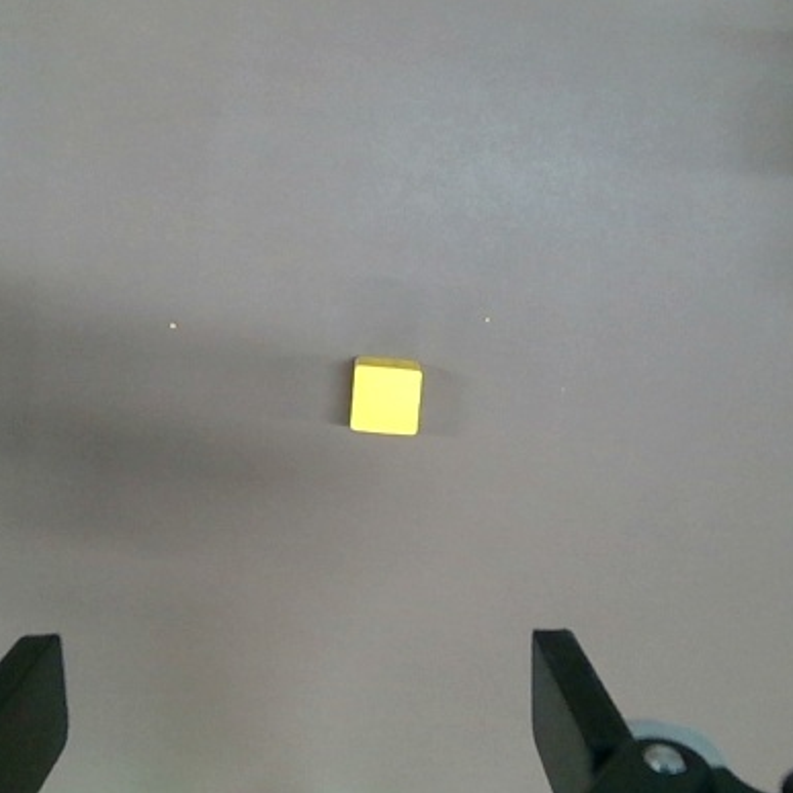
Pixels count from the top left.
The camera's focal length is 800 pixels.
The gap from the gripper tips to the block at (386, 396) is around 42.5 centimetres.
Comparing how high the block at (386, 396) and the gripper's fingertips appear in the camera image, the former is higher.
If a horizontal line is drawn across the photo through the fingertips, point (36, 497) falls above it.
